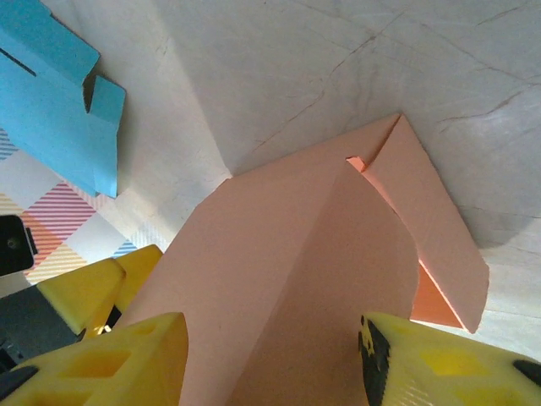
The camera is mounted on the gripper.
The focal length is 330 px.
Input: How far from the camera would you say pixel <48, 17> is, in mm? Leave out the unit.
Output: 232
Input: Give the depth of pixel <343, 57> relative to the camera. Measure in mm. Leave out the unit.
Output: 141
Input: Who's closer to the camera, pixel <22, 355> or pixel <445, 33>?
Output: pixel <445, 33>
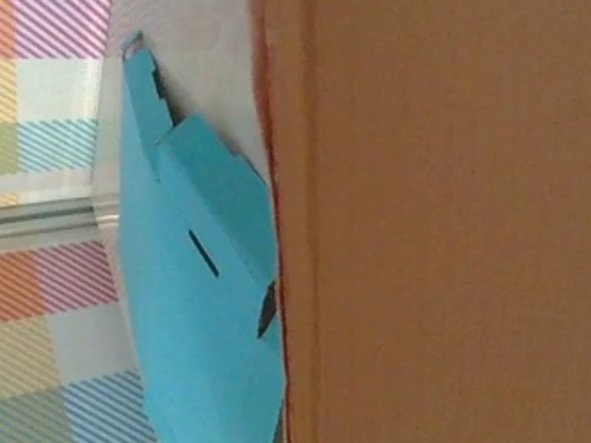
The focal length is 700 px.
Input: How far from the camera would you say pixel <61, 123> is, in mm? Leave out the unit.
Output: 723
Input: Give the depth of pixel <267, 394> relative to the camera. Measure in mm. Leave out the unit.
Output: 356
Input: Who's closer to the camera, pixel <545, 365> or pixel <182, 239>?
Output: pixel <545, 365>
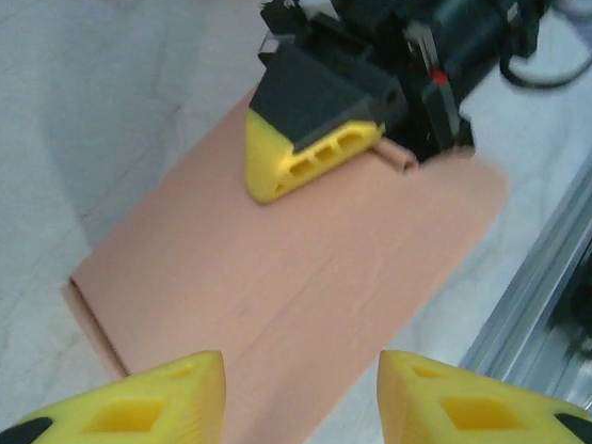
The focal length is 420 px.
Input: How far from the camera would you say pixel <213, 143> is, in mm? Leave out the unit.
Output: 227
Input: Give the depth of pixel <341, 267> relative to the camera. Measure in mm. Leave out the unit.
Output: 158
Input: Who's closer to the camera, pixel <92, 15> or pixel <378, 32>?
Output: pixel <378, 32>
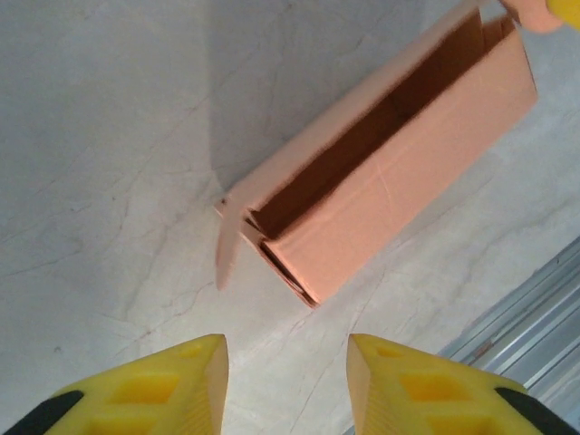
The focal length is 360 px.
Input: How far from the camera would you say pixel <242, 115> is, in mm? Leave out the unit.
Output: 236
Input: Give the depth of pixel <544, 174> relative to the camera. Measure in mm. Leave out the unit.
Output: 295
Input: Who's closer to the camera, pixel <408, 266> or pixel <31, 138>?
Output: pixel <31, 138>
